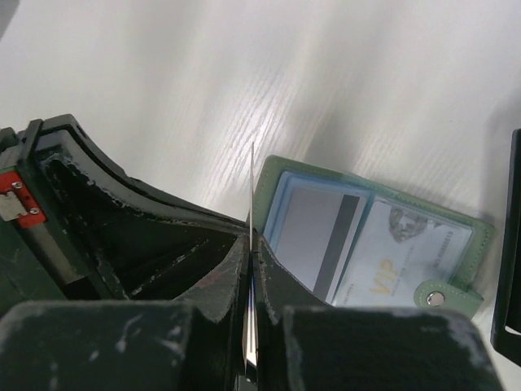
For alignment with the grey-white credit card at 405,248, the direction of travel is right.
For alignment with the card holder at 364,243, the direction of travel is right.
The approach-axis offset between the TCP and the card holder at 364,243 is 0.04 metres.
Along where the gripper points, the separation between its tips and the grey-white credit card at 405,248 is 0.03 metres.
